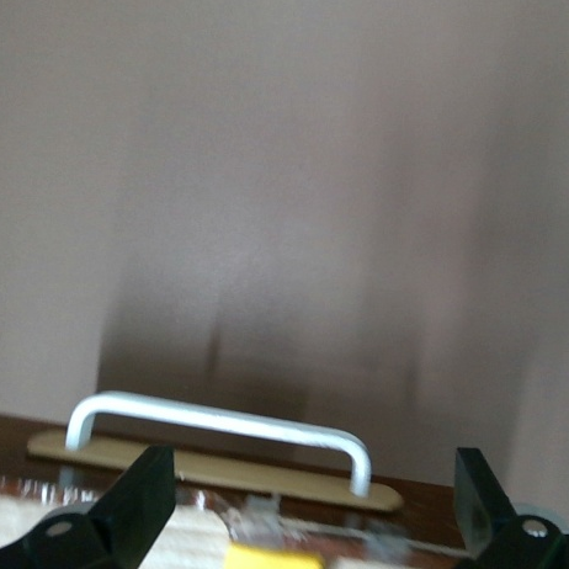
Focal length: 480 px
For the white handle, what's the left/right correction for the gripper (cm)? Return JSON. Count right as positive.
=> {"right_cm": -11.7}
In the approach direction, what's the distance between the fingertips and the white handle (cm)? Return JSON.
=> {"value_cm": 10.1}
